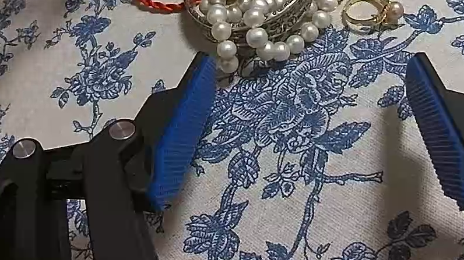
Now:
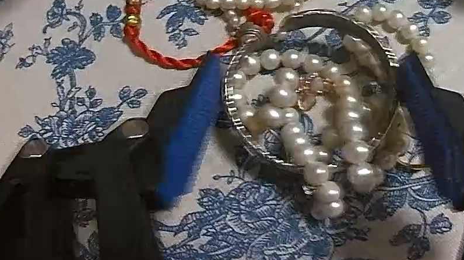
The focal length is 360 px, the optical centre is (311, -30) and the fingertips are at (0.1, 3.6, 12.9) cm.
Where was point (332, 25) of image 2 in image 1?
out of view
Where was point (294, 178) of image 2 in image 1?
[282, 65]
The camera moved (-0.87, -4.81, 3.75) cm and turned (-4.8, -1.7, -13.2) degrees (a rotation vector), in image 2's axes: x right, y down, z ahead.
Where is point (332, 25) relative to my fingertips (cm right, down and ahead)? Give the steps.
In image 1: out of view, so can't triangulate
Depth by eye ≈ 13.9 cm
Right of the camera = (x - centre x) × depth / focal length = (332 - 311) × 13.9 / 360 = 0.8 cm
Down from the camera = (y - centre y) × depth / focal length = (25 - (-30)) × 13.9 / 360 = 2.1 cm
From the fingertips = (right, down, depth) - fingertips = (0.8, 2.1, 13.9) - (0.1, 3.6, 12.9) = (0.7, -1.5, 1.0) cm
Between the fingers? maybe
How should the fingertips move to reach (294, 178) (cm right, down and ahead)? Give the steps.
In image 1: (282, 65)
Lens distortion: too large to triangulate
Depth by eye ≈ 10.9 cm
Right of the camera ≈ -0.6 cm
Down from the camera ≈ 7.2 cm
From the fingertips = (right, down, depth) - fingertips = (-0.6, 7.2, 10.9) - (0.1, 3.6, 12.9) = (-0.7, 3.6, -2.0) cm
Between the fingers? no
